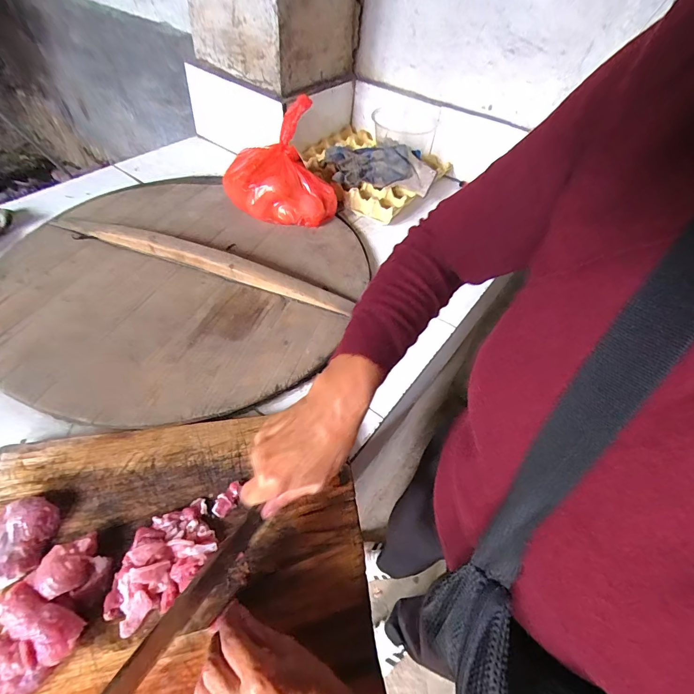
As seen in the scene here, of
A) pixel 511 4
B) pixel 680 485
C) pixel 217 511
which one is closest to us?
pixel 680 485

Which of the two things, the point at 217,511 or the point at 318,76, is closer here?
the point at 217,511

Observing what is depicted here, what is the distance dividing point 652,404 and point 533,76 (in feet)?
2.628

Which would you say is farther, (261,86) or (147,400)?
(261,86)

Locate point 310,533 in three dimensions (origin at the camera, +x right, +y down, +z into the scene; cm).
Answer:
(-3.7, 18.8, 37.3)

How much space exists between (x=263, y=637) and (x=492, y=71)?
0.964 metres

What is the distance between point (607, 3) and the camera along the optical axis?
0.602 metres

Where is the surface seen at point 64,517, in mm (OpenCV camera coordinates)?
(-282, 171, 370)

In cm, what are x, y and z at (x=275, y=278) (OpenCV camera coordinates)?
(-10.9, -10.5, 56.9)

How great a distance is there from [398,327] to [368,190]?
0.555 m

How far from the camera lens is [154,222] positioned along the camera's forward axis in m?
0.712

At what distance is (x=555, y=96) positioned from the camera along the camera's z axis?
0.708 m

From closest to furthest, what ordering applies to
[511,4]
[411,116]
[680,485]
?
[680,485] < [511,4] < [411,116]

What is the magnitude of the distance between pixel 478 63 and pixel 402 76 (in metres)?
0.162

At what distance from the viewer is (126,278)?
1.922ft

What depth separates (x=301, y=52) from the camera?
0.744 metres

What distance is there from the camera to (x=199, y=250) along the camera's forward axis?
590mm

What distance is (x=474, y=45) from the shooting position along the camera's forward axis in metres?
0.726

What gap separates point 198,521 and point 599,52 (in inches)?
37.07

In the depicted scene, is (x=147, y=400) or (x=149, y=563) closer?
(x=149, y=563)

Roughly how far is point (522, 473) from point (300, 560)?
247mm

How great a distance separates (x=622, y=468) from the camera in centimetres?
16.1

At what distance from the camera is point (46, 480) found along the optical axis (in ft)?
1.282
